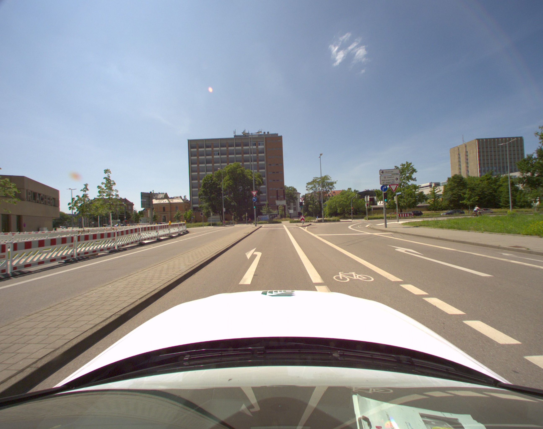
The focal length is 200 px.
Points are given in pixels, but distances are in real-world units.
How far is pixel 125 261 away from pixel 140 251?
260 cm

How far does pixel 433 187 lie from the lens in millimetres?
57544

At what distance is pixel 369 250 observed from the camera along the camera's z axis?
852 cm

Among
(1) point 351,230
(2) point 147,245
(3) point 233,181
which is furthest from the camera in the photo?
(3) point 233,181

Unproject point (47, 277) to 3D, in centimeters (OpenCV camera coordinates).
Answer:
(-660, 185, 590)

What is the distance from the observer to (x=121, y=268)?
637 cm

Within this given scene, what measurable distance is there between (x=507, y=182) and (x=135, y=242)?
95166mm

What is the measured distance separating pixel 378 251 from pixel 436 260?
80.7 inches

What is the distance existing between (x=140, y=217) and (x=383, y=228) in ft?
271

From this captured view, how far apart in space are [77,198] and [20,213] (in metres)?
9.86

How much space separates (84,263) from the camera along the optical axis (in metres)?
7.80

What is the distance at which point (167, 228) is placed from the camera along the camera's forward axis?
54.9ft

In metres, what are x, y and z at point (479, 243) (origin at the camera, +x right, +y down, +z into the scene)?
(8.87, 1.31, 8.85)

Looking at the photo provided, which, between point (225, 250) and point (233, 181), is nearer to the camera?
point (225, 250)

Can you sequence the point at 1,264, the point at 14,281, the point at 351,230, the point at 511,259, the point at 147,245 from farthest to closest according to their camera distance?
the point at 351,230 > the point at 147,245 > the point at 1,264 > the point at 511,259 > the point at 14,281

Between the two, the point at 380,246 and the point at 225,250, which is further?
the point at 380,246

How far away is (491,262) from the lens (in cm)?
594

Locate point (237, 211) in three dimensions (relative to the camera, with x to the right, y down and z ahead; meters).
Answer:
(-11.95, -0.68, 64.21)

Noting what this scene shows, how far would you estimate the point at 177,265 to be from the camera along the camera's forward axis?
5.86 meters

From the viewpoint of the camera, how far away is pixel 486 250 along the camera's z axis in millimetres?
7774

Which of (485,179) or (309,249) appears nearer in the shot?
(309,249)

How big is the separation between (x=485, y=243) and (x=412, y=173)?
186 feet

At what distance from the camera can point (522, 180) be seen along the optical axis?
58.6 meters
